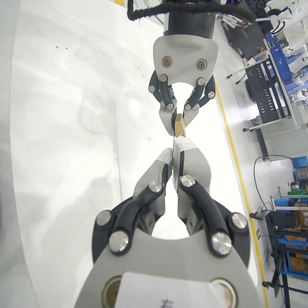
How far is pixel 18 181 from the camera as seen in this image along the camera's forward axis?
0.201 meters

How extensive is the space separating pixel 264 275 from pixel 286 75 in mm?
3067

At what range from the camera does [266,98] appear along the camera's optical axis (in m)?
2.193

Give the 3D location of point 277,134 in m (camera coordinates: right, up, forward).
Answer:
(2.461, 0.382, 2.480)

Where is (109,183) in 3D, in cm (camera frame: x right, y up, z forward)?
(-8.0, -5.4, 26.4)

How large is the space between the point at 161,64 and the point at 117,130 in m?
0.170

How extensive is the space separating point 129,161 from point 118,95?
146 millimetres

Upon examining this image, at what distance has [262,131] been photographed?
2.681 meters

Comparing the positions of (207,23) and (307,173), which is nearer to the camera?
(207,23)

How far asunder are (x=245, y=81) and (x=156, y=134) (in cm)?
403.3

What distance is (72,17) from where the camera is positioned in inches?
10.88

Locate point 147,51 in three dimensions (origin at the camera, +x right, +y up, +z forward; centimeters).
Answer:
(-1.8, 29.5, 38.1)

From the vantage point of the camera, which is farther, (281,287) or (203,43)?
(281,287)

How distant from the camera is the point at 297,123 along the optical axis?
2196mm

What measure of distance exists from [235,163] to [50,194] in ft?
7.292

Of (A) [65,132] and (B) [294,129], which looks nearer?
(A) [65,132]

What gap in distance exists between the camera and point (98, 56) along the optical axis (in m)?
0.298

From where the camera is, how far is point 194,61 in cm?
14.6

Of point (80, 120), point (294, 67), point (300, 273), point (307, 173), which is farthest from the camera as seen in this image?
point (307, 173)

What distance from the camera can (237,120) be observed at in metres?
2.342

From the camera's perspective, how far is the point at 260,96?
225.7cm

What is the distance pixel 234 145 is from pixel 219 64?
1.669 meters

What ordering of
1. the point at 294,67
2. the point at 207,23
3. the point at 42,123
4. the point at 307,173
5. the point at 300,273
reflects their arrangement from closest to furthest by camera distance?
the point at 207,23 < the point at 42,123 < the point at 300,273 < the point at 294,67 < the point at 307,173
